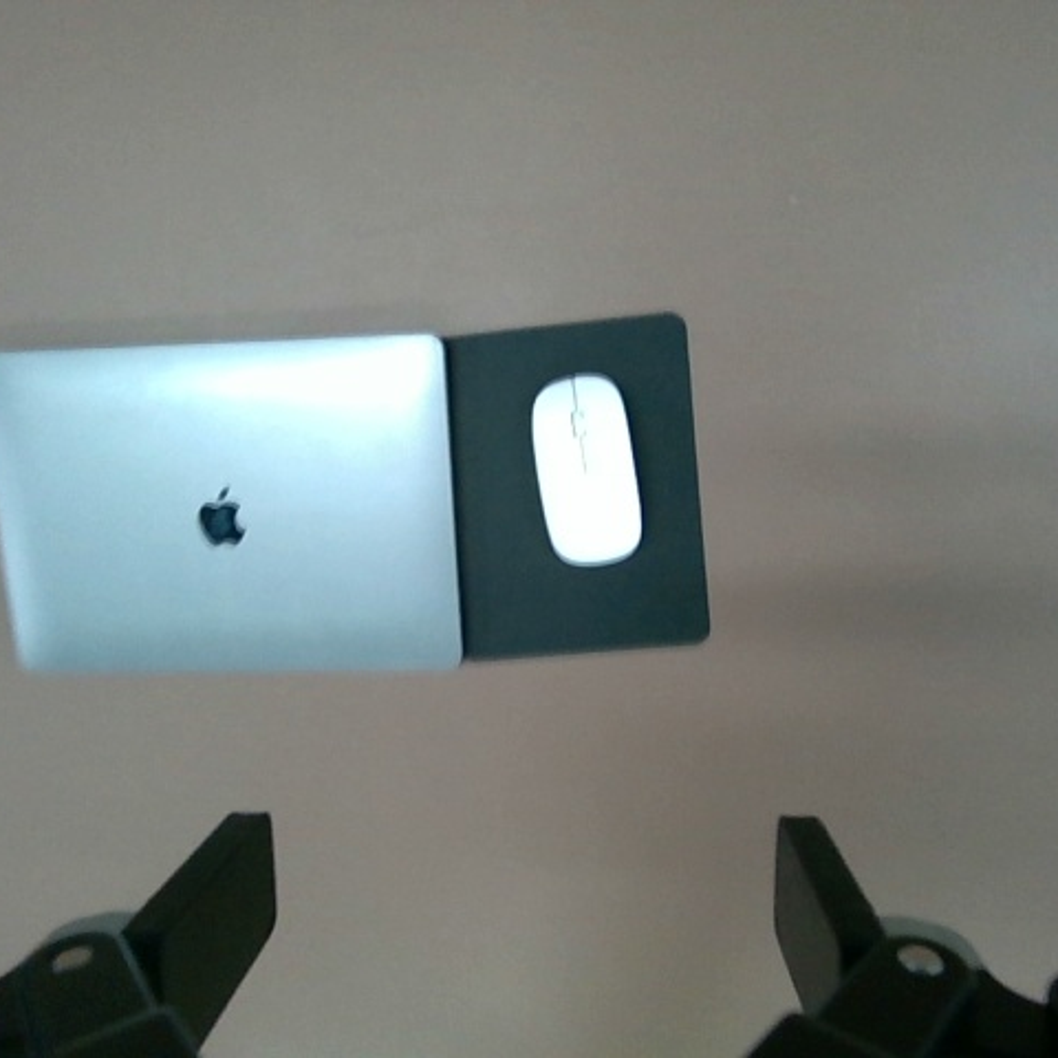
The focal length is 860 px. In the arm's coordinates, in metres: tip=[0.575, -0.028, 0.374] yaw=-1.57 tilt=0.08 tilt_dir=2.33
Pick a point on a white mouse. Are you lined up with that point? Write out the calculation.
White mouse: pixel (587, 483)
Going straight down, the gripper lands at: (598, 551)
Gap right in the image ≈ -0.007 m
Gap up in the image ≈ 0.042 m
Image right, in the arm's axes = (cos(yaw), sin(yaw)) = (cos(-1.57), sin(-1.57)) = (0.001, -1.000)
Image up, in the arm's axes = (-sin(yaw), cos(yaw)) = (1.000, 0.001)
Move = gap right * image right + gap up * image up = -0.007 * (0.001, -1.000) + 0.042 * (1.000, 0.001) = (0.042, 0.007) m
Target = tip + move = (0.575, -0.028) + (0.042, 0.007) = (0.617, -0.021) m
Length of the move = sqrt(0.042^2 + 0.007^2) = 0.043 m
Lined up (within 0.02 m)? 0.043 >= 0.02, so no
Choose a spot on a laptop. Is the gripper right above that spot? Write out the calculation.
Laptop: pixel (210, 508)
Going straight down, the gripper lands at: (598, 551)
Gap right in the image ≈ -0.247 m
Gap up in the image ≈ 0.029 m
Image right, in the arm's axes = (cos(yaw), sin(yaw)) = (cos(-1.57), sin(-1.57)) = (0.001, -1.000)
Image up, in the arm's axes = (-sin(yaw), cos(yaw)) = (1.000, 0.001)
Move = gap right * image right + gap up * image up = -0.247 * (0.001, -1.000) + 0.029 * (1.000, 0.001) = (0.029, 0.247) m
Target = tip + move = (0.575, -0.028) + (0.029, 0.247) = (0.604, 0.219) m
Length of the move = sqrt(0.029^2 + 0.247^2) = 0.249 m
Lined up (within 0.02 m)? 0.249 >= 0.02, so no
